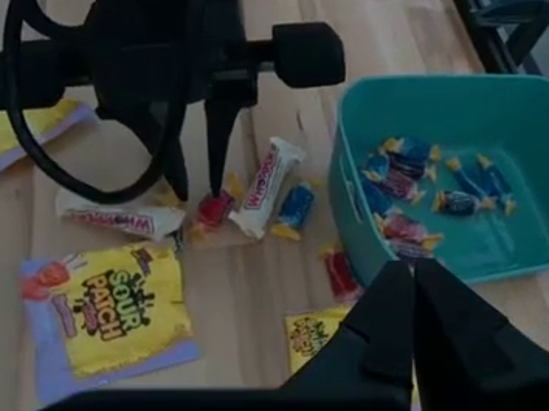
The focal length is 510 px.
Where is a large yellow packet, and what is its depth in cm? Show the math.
Pixel: (103, 295)
Edges: (97, 251), (118, 377)
Size in the image = √((118 − 97)² + (377 − 251)²) = 128 px
Actual size ≈ 7.2 cm
Distance = focal length × actual size / size in the image = 510 × 7.2 / 128 = 28.7 cm
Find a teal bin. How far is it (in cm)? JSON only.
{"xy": [506, 117], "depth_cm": 41.7}
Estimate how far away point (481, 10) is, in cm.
50.9
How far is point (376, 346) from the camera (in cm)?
6.8
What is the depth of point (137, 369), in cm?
28.2
